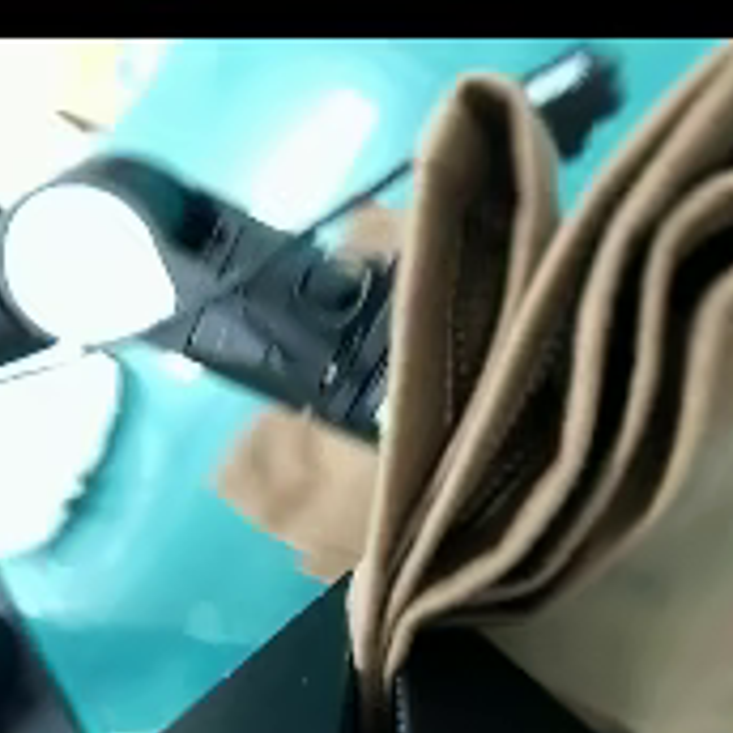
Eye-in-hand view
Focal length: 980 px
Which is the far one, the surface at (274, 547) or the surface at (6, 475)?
the surface at (6, 475)

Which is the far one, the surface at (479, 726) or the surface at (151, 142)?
the surface at (151, 142)

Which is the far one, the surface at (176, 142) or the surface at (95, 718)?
the surface at (176, 142)

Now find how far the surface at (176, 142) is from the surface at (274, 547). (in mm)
310 millimetres

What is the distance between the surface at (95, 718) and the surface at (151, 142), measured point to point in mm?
404 millimetres

